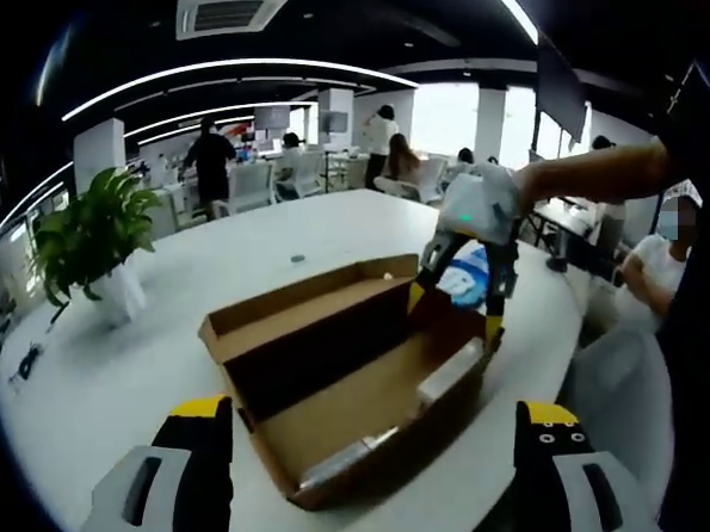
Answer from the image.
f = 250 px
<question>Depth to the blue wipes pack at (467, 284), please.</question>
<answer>45.9 cm.</answer>
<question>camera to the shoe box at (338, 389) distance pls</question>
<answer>29.6 cm.</answer>
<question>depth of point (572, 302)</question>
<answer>44.7 cm.</answer>
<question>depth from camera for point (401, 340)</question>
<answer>37.3 cm.</answer>
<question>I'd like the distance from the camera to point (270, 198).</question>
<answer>227.0 cm.</answer>
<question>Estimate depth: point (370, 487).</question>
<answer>18.2 cm.</answer>
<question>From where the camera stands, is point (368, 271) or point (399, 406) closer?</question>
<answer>Point (399, 406).</answer>
